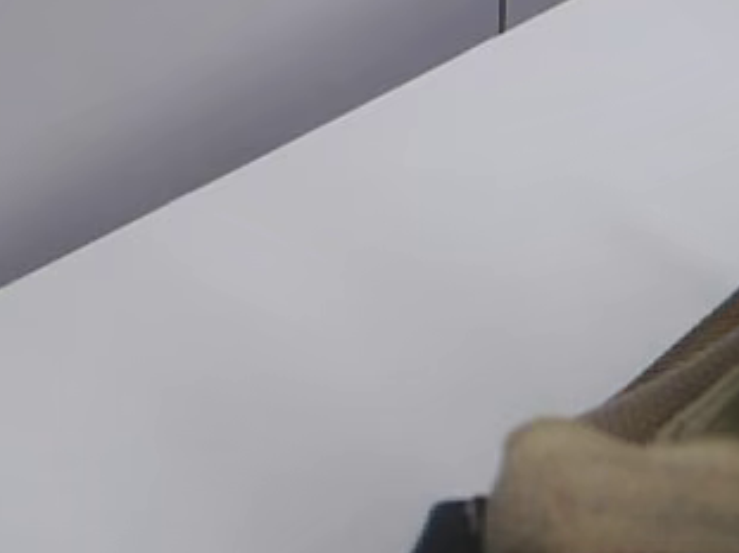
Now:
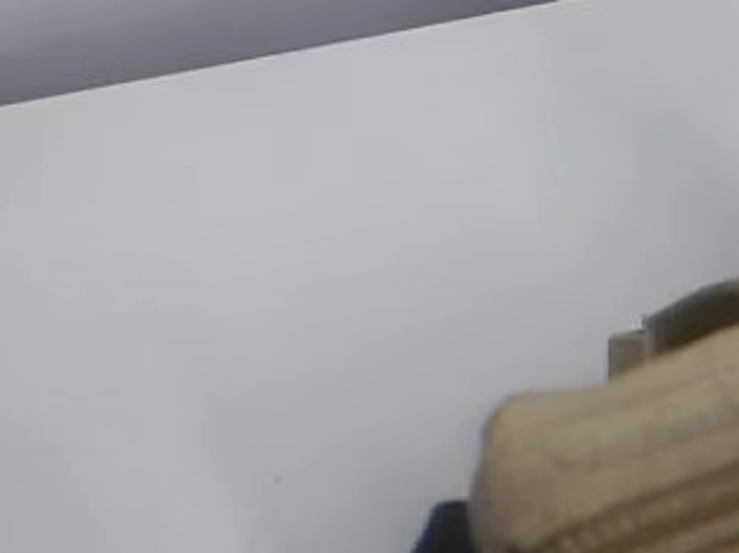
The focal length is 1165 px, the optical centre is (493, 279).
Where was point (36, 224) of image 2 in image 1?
out of view
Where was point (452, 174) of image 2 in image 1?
[350, 283]
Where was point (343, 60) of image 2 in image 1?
[212, 199]
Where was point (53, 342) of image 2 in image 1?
out of view
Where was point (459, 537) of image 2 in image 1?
on the gripper
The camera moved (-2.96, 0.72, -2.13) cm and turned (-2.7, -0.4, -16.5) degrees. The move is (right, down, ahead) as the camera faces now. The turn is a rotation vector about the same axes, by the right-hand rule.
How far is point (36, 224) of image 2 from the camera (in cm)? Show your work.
Same point in image 1: out of view, so can't triangulate
Estimated depth ≈ 40.0 cm
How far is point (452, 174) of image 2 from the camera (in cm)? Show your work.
Same point in image 1: (350, 283)
Lens distortion: small
Without the rotation = (350, 283) rotated by (2.7, 0.4, 16.5) degrees = (371, 189)
Shift in x = 371 - 452 = -81 px
Pixels from centre = 371 - 493 = -122 px
Depth = (focal length × move right - pixels from centre × move ahead) / shift = (1165 × (-2.96) - (-122) × (-2.13)) / (-81) = (-3448.4 - 259.86) / (-81) = -3708.26 / (-81) = 45.8 cm
